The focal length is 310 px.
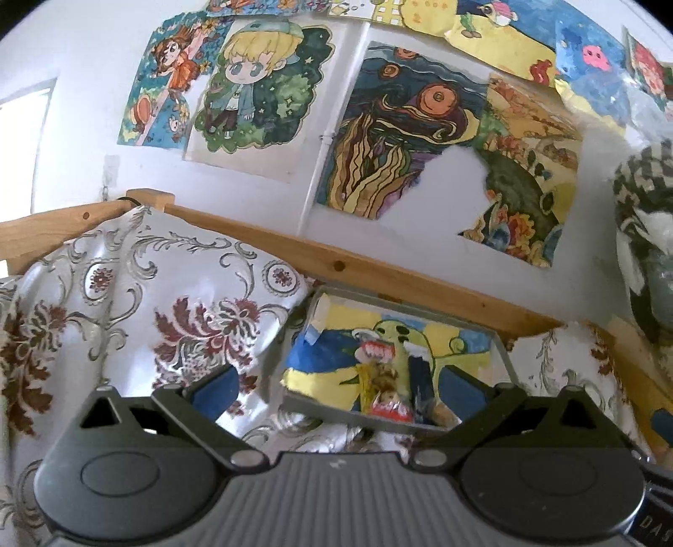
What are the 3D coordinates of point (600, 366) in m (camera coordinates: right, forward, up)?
(0.432, 0.370, -0.123)

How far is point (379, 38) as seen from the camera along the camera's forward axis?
0.474 meters

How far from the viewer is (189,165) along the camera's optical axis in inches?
23.16

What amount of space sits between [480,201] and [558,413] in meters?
0.581

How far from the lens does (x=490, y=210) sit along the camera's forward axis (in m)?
0.564

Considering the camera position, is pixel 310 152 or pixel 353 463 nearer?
pixel 353 463

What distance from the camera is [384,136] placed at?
541 mm

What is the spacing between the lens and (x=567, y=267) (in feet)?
1.887

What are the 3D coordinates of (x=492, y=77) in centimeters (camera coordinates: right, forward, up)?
(31.6, 47.3, 44.3)

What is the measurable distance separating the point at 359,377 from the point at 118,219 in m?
0.465

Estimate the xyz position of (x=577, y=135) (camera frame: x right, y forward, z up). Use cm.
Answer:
(53.6, 47.9, 35.3)

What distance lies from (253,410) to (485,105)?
674 mm

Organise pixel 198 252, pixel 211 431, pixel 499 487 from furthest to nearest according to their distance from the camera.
pixel 198 252 > pixel 211 431 > pixel 499 487

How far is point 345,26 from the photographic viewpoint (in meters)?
0.470

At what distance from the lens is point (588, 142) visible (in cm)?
47.9

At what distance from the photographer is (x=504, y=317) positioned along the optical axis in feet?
1.809

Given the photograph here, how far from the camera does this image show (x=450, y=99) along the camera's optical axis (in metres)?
0.503

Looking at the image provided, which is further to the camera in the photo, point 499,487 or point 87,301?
point 87,301

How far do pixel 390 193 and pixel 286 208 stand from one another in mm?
208

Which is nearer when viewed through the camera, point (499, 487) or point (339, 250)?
point (499, 487)

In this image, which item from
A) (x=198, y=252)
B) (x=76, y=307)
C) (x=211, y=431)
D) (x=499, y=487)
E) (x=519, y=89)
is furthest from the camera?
(x=519, y=89)

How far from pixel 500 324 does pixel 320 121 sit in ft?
1.741

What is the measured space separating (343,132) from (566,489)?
0.614m
